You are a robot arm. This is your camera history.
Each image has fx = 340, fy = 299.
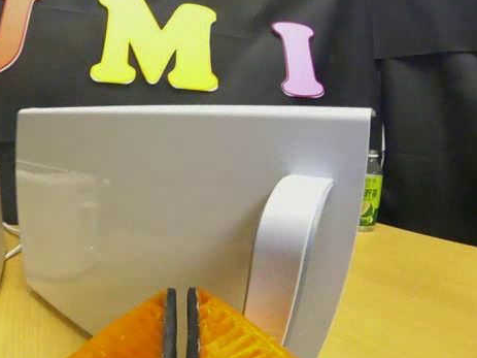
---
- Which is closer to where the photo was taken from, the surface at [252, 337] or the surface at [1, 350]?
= surface at [252, 337]
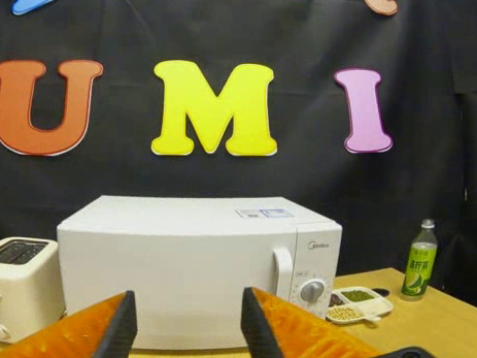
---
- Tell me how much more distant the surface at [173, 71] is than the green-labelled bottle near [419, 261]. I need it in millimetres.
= 212
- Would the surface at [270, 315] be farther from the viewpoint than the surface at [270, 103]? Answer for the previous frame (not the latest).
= No
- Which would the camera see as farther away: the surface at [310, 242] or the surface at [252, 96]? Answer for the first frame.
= surface at [252, 96]
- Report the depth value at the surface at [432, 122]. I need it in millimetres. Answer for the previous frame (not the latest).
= 1017
